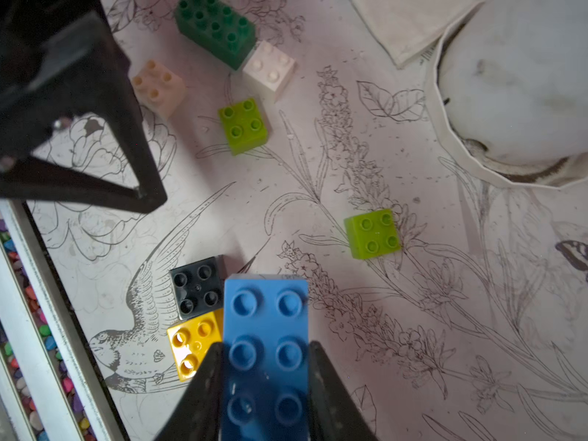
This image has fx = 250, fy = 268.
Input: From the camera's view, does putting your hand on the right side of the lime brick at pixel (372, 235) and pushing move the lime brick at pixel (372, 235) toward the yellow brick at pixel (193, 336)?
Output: Yes.
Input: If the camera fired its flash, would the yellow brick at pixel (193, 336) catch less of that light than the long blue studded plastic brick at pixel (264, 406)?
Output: Yes.
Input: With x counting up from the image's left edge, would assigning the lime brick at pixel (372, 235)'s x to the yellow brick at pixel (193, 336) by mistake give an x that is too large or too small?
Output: Too large.
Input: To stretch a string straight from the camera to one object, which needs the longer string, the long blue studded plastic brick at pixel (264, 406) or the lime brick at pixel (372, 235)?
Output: The lime brick.
